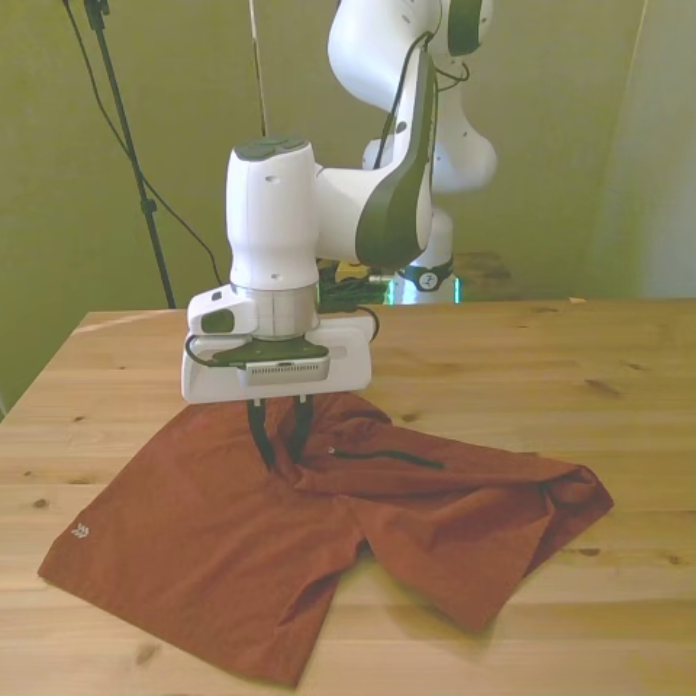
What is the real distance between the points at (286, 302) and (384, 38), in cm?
32.1
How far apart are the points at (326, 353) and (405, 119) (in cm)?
25.5
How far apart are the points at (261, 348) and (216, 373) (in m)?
0.051
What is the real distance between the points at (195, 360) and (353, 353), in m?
0.161
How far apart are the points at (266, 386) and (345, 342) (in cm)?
9.4
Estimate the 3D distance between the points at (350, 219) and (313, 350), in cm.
13.7
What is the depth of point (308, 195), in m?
0.504
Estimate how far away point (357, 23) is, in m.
0.622
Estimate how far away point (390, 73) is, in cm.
60.5
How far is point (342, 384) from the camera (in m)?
0.604
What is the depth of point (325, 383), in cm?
59.8
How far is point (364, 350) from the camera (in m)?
0.593
